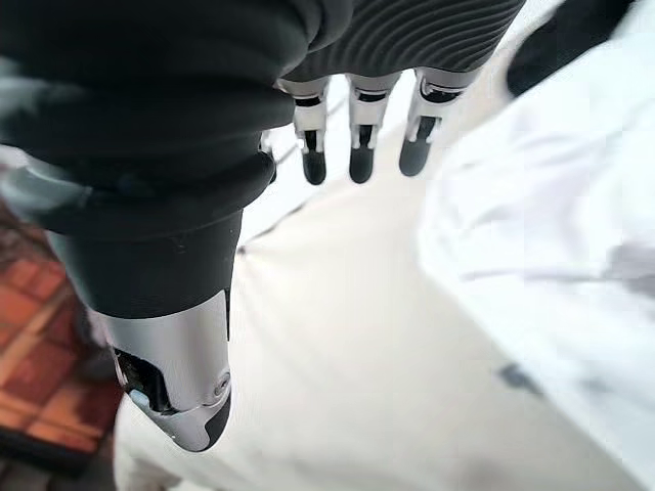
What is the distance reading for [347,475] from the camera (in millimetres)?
326

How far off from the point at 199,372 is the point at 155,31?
0.223 feet

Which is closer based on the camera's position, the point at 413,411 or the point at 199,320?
the point at 199,320

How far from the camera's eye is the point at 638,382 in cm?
18.0

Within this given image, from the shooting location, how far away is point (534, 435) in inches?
8.34

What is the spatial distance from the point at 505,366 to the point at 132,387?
0.231 m

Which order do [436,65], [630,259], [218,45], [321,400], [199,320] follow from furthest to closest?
[321,400] → [630,259] → [436,65] → [199,320] → [218,45]

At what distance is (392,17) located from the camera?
0.271 feet

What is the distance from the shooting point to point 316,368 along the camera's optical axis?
34.3cm

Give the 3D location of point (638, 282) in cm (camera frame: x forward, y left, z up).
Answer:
(18.8, -18.9, -1.2)

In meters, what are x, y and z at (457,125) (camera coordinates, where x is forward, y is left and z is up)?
(0.383, -0.170, 0.161)

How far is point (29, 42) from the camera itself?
40mm

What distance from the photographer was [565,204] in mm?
234

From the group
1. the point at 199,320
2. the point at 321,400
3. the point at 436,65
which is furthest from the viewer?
the point at 321,400

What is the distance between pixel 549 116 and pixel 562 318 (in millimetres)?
190

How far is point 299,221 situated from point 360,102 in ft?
1.403

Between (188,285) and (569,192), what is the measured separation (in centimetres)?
27.8

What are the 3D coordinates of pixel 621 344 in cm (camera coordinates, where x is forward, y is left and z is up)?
(18.6, -17.8, -4.8)

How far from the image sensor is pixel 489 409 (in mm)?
227

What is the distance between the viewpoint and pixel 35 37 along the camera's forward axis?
4.0 cm

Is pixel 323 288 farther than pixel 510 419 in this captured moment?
Yes

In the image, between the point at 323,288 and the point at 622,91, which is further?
the point at 323,288

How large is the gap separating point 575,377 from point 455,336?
2.92 inches
